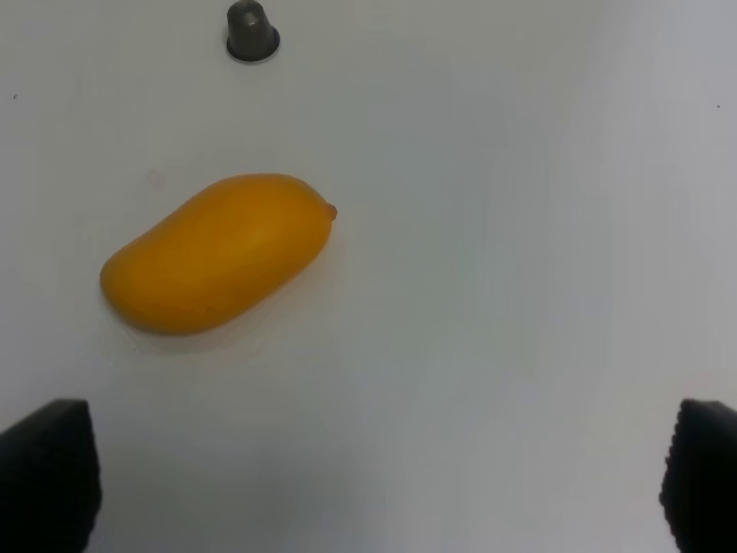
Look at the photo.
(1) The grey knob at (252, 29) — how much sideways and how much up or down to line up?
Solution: 2.9 inches left, 2.1 inches up.
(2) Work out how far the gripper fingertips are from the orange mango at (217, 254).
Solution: 9.3 inches.
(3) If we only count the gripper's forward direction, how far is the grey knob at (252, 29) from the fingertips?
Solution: 14.6 inches.
